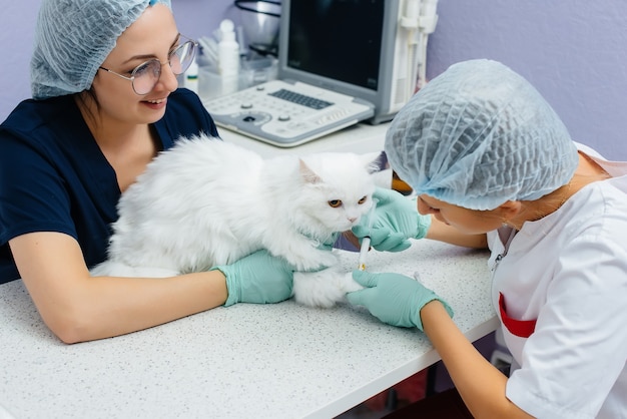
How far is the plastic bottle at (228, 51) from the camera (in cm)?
220.5
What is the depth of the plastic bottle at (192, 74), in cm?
211.5
